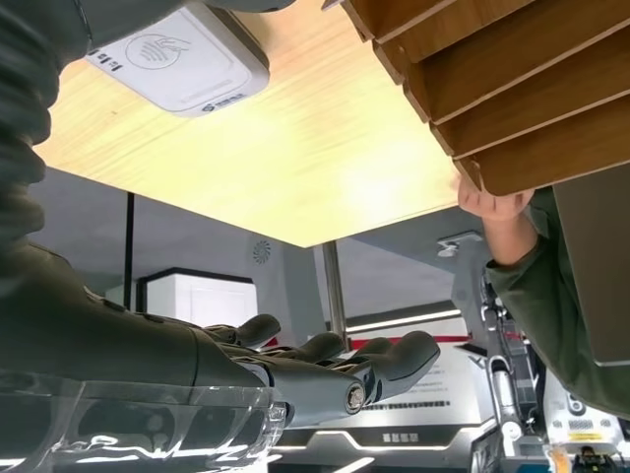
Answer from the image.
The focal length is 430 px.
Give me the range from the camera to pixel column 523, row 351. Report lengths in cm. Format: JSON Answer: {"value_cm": 195.8}
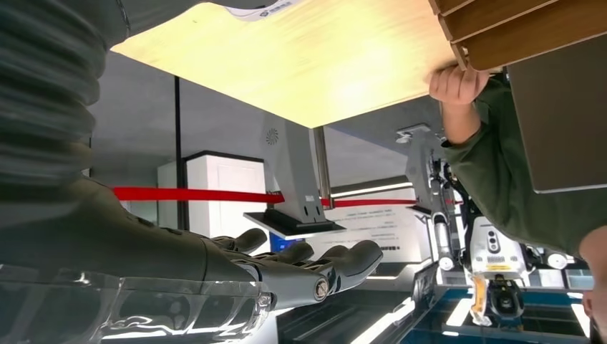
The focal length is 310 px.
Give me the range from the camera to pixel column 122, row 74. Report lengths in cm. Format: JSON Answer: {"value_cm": 205.4}
